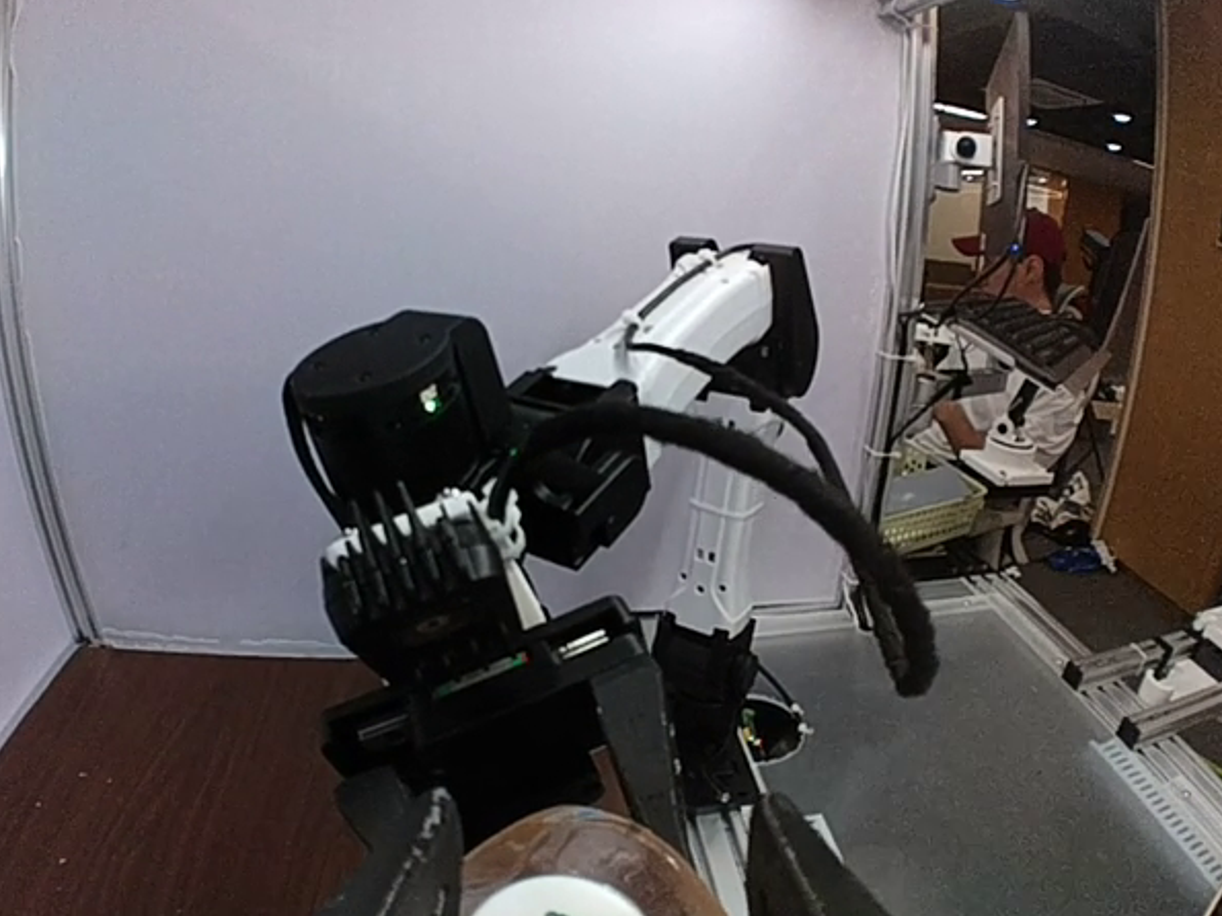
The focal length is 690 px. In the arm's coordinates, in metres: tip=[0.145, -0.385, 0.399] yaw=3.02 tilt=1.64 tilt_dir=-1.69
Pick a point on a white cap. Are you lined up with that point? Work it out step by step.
White cap: at (545, 908)
Going straight down, the gripper lands: below the picture
Offset right in the picture ≈ -0.008 m
Offset up in the picture ≈ -0.015 m, ignoring height (the point only appears above the landing spot because of the viewpoint)
Picture right, in the arm's axes = (cos(yaw), sin(yaw)) = (cos(3.02), sin(3.02)) = (-0.993, 0.121)
Picture up, in the arm's axes = (-sin(yaw), cos(yaw)) = (-0.121, -0.993)
Move = offset right × picture right + offset up × picture up = -0.008 × (-0.993, 0.121) + (-0.015) × (-0.121, -0.993) = (0.010, 0.014) m
Goal = tip + move = (0.145, -0.385) + (0.010, 0.014) = (0.155, -0.371) m
Length of the move = √(0.010² + 0.014²) = 0.017 m
Lined up (within 0.02 m)? 0.017 < 0.02, so yes
